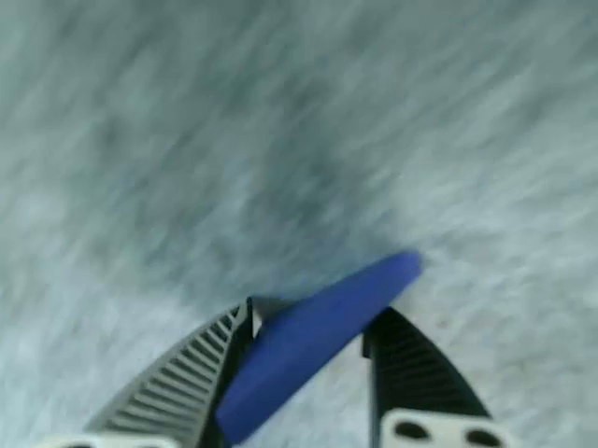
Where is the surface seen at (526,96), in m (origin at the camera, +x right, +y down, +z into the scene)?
(0.056, -0.032, 0.104)

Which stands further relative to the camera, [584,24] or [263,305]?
[263,305]

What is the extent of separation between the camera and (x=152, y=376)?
87 mm

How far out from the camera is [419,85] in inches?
4.11

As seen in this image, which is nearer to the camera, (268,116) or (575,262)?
(268,116)

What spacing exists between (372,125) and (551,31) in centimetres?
4.6

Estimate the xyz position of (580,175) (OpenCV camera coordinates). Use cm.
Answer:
(7.7, -1.4, 11.5)

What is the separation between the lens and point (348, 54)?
100 millimetres

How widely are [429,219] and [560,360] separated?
7.5cm

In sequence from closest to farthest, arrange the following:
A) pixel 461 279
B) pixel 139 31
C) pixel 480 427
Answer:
pixel 480 427
pixel 139 31
pixel 461 279

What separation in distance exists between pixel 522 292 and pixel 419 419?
3.01 inches

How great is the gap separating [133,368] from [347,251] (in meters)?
0.08

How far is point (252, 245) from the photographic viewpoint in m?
0.12

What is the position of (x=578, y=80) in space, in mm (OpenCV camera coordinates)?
(69, -35, 103)

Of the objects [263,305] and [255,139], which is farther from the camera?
[263,305]

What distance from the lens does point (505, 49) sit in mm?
99

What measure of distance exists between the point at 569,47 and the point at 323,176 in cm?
6.6

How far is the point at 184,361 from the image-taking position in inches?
3.60

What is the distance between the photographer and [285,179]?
11.4 centimetres

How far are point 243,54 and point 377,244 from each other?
6.2 cm

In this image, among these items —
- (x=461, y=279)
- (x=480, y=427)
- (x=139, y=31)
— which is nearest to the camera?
(x=480, y=427)

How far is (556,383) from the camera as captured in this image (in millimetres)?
147

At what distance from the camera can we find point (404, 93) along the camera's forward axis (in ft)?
0.34
